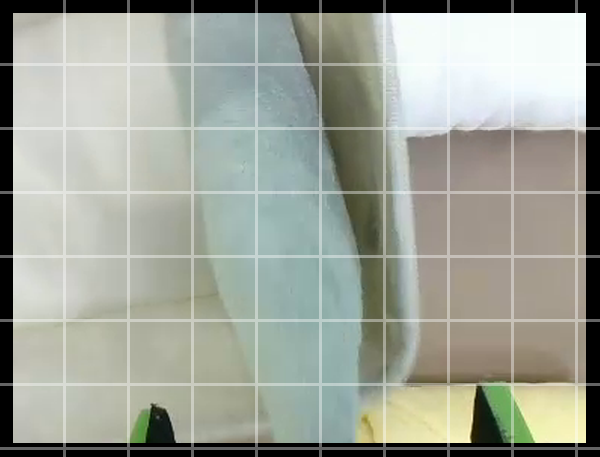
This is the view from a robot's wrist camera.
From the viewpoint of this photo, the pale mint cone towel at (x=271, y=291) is 19.6 centimetres away.
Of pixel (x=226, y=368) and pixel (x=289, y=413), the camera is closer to pixel (x=289, y=413).
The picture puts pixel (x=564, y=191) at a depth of 36.9 centimetres.
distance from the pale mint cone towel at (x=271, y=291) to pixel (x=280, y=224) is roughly 2.6 centimetres
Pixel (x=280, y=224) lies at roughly 20.6 centimetres from the camera.
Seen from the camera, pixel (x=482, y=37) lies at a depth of 25.0 centimetres.
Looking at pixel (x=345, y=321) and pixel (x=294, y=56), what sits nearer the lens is pixel (x=345, y=321).
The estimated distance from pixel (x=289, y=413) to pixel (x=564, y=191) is 29.1 centimetres.
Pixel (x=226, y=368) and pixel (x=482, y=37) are 20.9 centimetres apart.
